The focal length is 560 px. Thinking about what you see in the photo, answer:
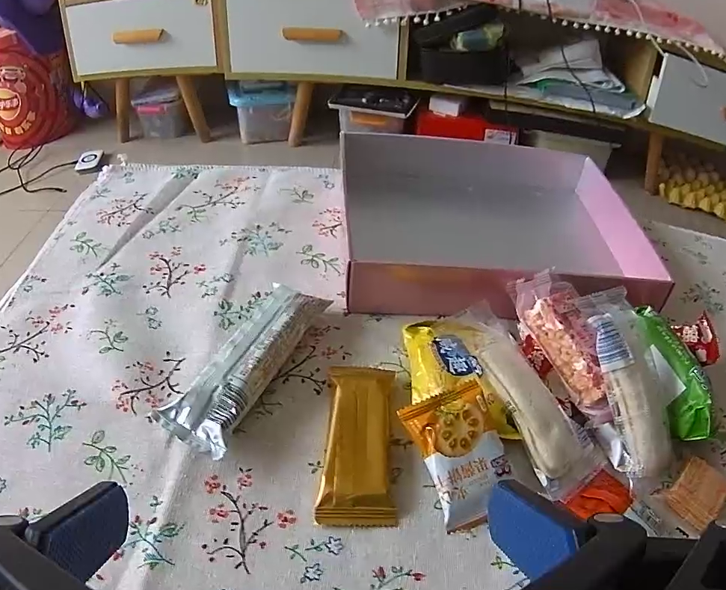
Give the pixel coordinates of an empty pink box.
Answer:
(507, 286)

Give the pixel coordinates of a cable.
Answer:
[13, 185]

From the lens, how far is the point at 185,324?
1.207 feet

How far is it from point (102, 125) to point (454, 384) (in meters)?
1.400

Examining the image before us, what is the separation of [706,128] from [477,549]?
1.185 meters

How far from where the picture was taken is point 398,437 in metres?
0.310

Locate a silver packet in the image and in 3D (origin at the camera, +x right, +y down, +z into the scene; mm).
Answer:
(241,368), at (-69, 41, 310)

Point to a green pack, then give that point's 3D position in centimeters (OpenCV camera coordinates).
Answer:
(679, 383), at (20.0, 4.9, 30.6)

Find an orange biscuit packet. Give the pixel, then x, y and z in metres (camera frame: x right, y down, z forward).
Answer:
(458,446), at (0.051, 0.078, 0.280)

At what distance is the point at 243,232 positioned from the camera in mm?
447

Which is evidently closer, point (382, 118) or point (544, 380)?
point (544, 380)

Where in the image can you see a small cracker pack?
(697, 495)

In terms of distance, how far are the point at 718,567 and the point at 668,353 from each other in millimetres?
273

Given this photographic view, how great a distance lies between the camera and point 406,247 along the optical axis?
44.8 centimetres

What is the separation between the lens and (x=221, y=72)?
3.751 feet

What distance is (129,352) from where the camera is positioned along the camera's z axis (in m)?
0.341

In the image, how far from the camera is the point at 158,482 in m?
0.276

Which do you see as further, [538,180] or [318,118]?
[318,118]

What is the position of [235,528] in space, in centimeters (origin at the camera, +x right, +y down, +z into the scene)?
(-6.4, 11.9, 26.1)

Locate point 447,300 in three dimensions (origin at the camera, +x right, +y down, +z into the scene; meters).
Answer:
(0.057, 0.003, 0.376)

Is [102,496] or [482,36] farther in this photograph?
[482,36]

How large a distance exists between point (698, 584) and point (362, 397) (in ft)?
0.838

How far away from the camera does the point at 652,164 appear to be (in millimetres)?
1199
